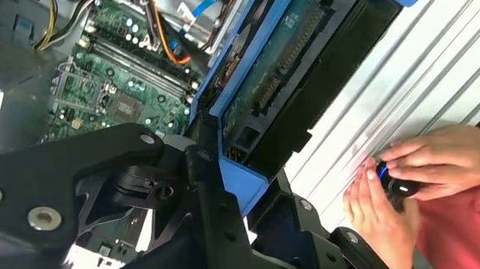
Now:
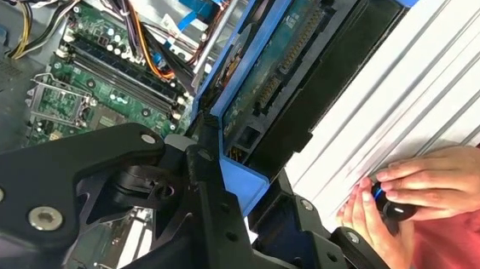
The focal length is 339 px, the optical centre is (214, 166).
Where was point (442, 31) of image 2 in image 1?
[440, 15]
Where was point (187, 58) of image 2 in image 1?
[199, 45]
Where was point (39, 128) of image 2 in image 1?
[62, 115]
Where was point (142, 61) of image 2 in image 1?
[159, 49]
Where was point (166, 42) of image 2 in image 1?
[181, 29]
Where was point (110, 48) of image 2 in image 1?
[128, 37]
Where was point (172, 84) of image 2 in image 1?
[186, 70]
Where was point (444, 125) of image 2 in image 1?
[445, 105]
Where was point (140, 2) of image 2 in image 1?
out of view
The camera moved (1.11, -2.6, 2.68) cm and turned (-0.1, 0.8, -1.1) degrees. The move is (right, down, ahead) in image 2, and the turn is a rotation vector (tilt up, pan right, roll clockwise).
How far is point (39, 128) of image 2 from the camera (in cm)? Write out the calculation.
Match in image 1: (62, 115)
Lens distortion: small
With the camera's turn undone = (62, 115) rotated by (0.1, -0.8, 1.1) degrees = (57, 111)
Shift in x = 57 − 39 = 18 px
Pixels from centre = 57 − 214 = -157 px
Depth = (focal length × move right − pixels from centre × move ahead) ÷ shift = (339 × 1.11 − (-157) × 2.68) ÷ 18 = (376.29 − (-420.76)) ÷ 18 = 797.05 ÷ 18 = 44.3 cm
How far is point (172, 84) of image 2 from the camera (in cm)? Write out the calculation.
Match in image 1: (186, 70)
Lens distortion: small
With the camera's turn undone = (186, 70) rotated by (0.1, -0.8, 1.1) degrees = (183, 69)
Shift in y = 69 − 84 = -15 px
Pixels from centre = 69 − 166 = -97 px
Depth = (focal length × move down − pixels from centre × move ahead) ÷ shift = (339 × (-2.6) − (-97) × 2.68) ÷ (-15) = (-881.4 − (-259.96)) ÷ (-15) = -621.44 ÷ (-15) = 41.4 cm
